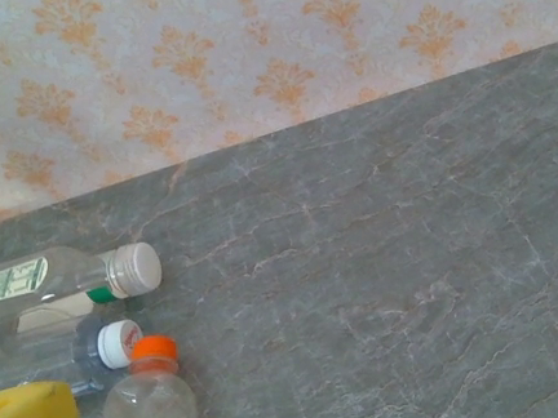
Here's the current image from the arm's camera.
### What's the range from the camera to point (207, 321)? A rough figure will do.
39 cm.

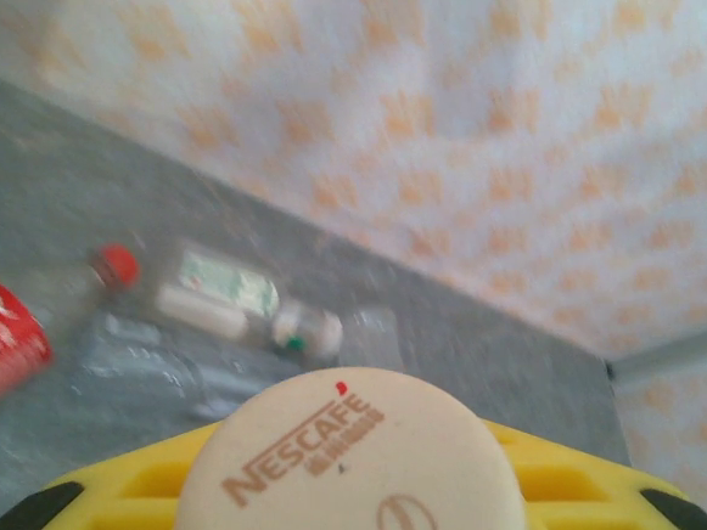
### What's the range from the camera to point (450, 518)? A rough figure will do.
5 cm.

